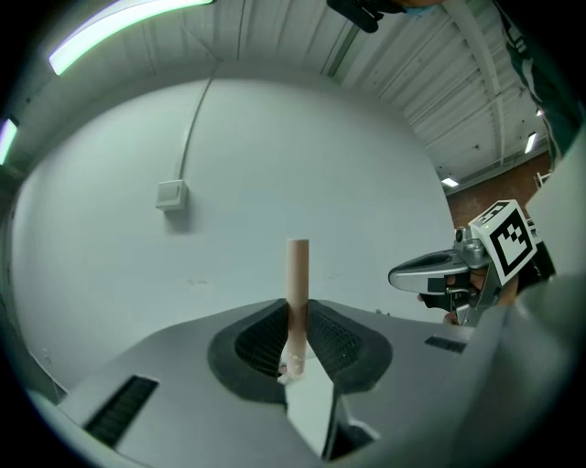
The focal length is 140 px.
Operator: Check whether the distance from the camera to the surface at (191,195) is below 60 centimetres.
Robot: yes
Operator: For this image, determine the depth of the surface at (388,147). Answer in centimetres. Answer in a sentence.
Robot: Looking through the camera, the surface at (388,147) is about 73.2 centimetres away.
Operator: What's the depth to the surface at (412,189)? Answer in centimetres. Answer in a sentence.
Robot: Seen from the camera, the surface at (412,189) lies at a depth of 71.1 centimetres.
Operator: Which would the camera see as farther away: the surface at (276,278) or the surface at (396,303)? Answer in a sentence.
Robot: In terms of distance to the camera, between the surface at (276,278) and the surface at (396,303) the larger belongs to the surface at (396,303).
Operator: More than 25 centimetres between the camera and the surface at (315,121)?
Robot: yes
Operator: Does the surface at (170,293) lie beyond 22 centimetres of the camera?
Robot: yes
